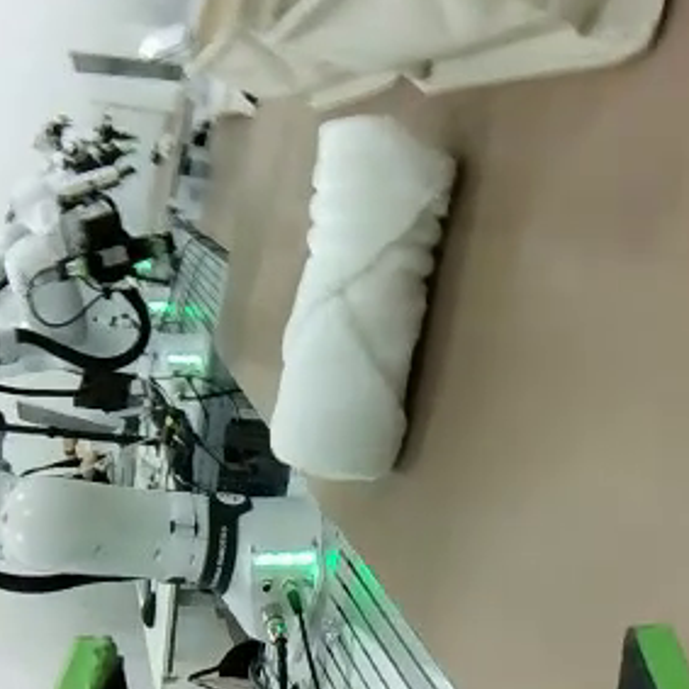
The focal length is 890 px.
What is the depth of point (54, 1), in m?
4.678
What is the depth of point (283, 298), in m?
0.865
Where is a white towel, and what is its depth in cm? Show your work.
Location: (381, 188)
Opposite edges: (330, 479), (393, 119)
Apparent size = sqrt((393 - 330)**2 + (479 - 119)**2) = 365 px
Actual size ~ 21.0 cm
Distance from the camera = focal length * actual size / apparent size = 890 * 21.0 / 365 = 51.2 cm
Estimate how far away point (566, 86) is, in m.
0.413
